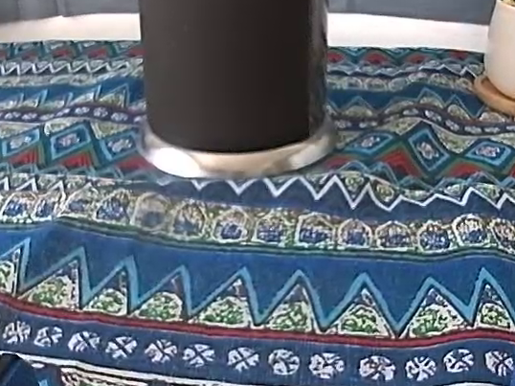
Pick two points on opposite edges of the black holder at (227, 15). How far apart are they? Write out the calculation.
Physical size: about 9.8 cm
Opposite edges: (140, 17), (326, 14)
Size in pixels = sqrt((326 - 140)^2 + (17 - 14)^2) = 186 px
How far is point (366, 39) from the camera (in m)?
0.62
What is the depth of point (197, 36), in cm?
28.5
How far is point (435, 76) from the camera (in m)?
0.44
